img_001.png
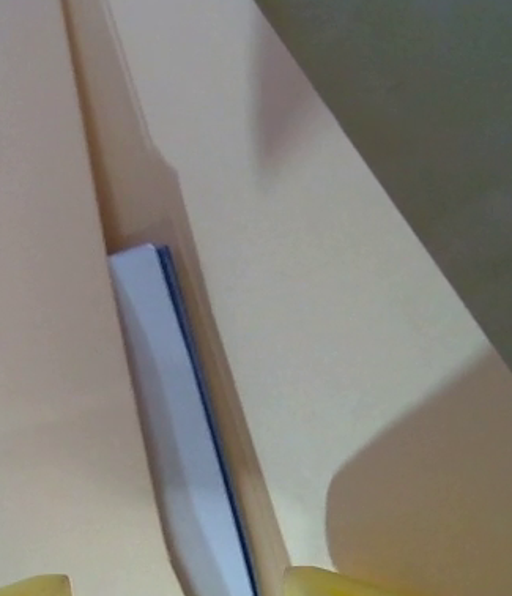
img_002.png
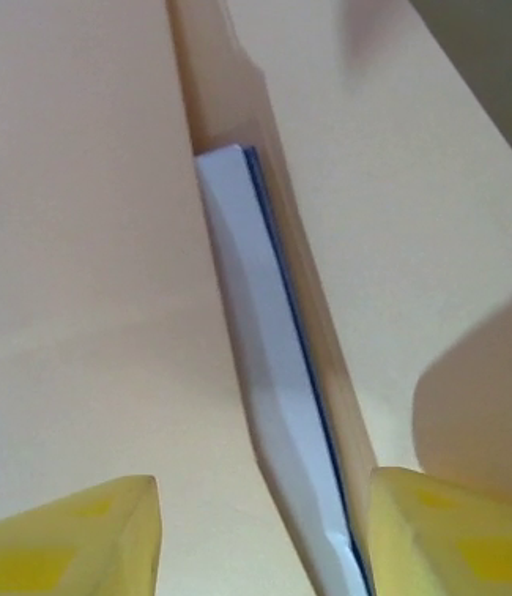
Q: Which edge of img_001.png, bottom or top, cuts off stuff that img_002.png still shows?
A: Bottom.
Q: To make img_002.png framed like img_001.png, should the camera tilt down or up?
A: Up.
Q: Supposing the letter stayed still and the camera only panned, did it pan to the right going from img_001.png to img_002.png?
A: No.
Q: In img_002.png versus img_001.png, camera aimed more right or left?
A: Left.
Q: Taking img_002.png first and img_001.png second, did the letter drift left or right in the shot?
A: Left.
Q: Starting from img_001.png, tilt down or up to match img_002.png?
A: Down.
